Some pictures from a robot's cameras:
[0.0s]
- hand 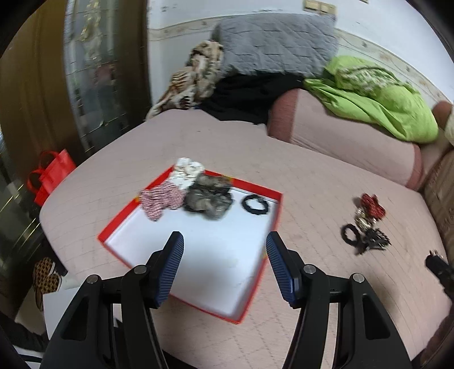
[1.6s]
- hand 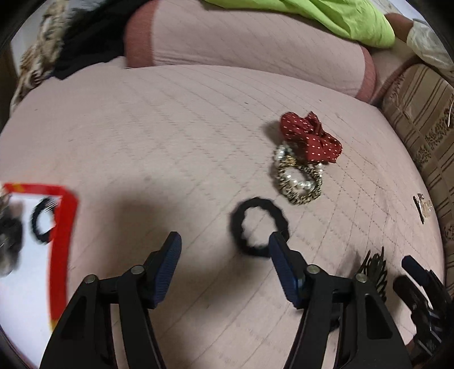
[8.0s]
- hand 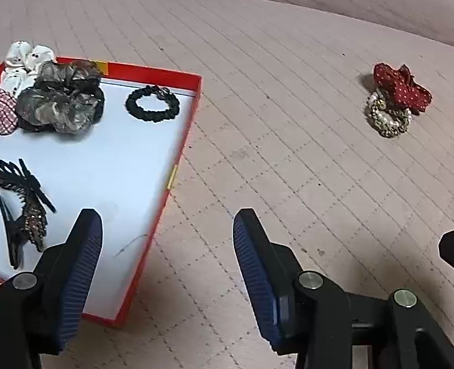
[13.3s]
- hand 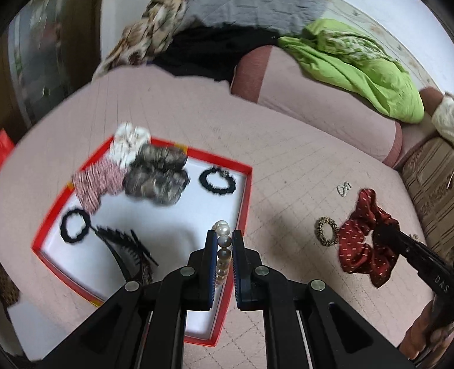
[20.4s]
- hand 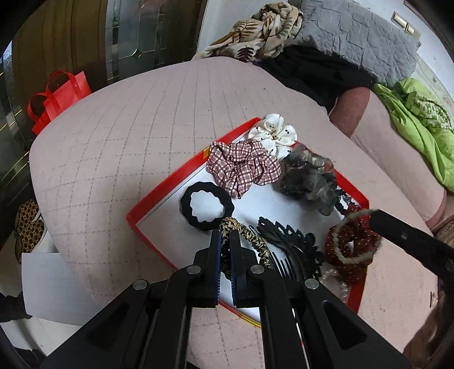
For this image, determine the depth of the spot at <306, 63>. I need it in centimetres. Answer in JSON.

{"value_cm": 48.4}

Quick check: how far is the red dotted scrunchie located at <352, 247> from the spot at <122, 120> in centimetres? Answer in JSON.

{"value_cm": 40.5}

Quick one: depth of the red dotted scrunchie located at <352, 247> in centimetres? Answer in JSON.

{"value_cm": 17.5}

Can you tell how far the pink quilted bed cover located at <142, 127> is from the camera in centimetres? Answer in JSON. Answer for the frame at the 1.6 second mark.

{"value_cm": 19.9}

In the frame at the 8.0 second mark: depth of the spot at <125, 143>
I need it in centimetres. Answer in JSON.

{"value_cm": 30.5}

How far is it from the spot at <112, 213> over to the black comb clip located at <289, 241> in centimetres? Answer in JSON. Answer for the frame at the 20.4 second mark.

{"value_cm": 18.2}

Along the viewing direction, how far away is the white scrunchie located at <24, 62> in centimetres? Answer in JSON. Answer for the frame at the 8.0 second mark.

{"value_cm": 31.4}

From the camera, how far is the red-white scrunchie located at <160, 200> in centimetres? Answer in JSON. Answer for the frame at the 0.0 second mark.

{"value_cm": 31.1}

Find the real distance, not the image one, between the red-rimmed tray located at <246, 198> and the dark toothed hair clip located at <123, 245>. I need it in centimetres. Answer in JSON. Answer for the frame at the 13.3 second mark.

{"value_cm": 17.9}

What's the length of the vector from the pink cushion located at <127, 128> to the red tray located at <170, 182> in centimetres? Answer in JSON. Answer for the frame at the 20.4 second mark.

{"value_cm": 15.6}

